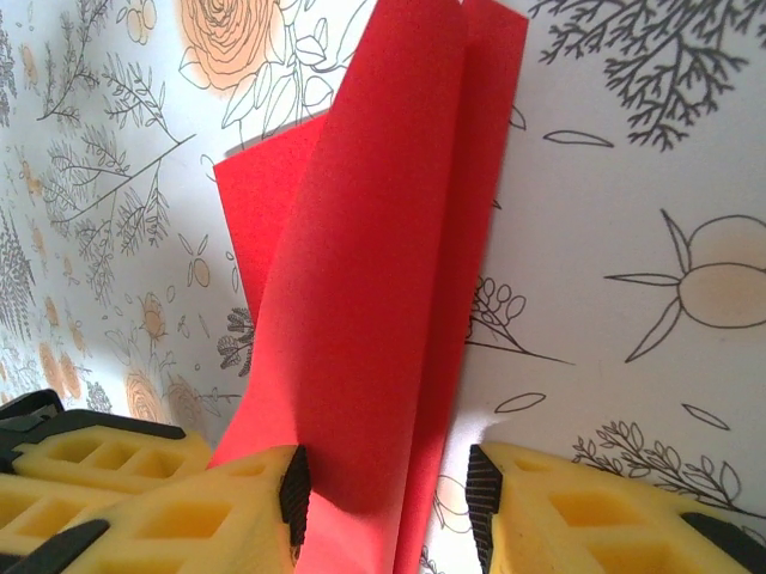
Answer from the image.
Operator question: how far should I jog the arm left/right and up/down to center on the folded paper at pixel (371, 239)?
left by 0 cm / up by 5 cm

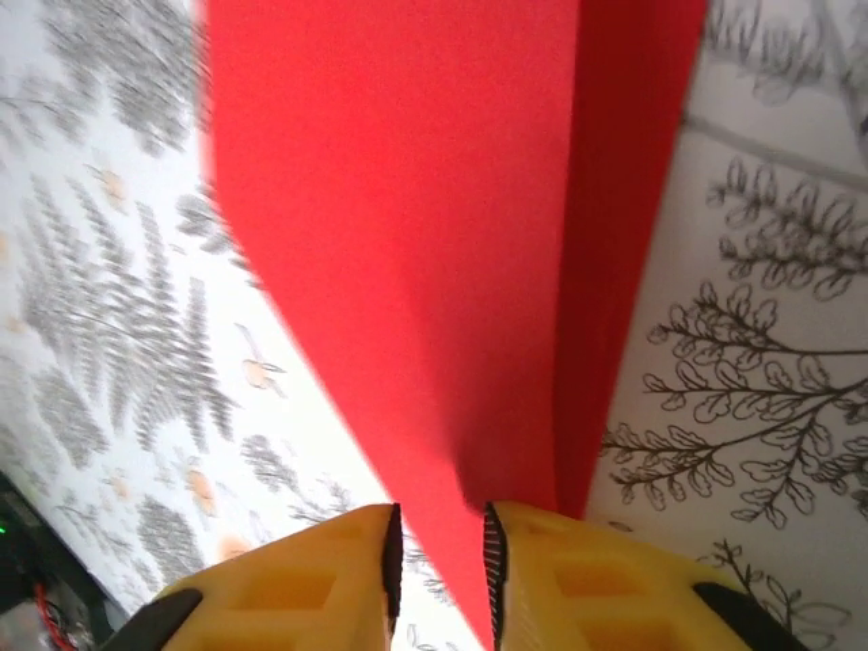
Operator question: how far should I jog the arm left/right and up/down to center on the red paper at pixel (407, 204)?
left by 1 cm / up by 5 cm

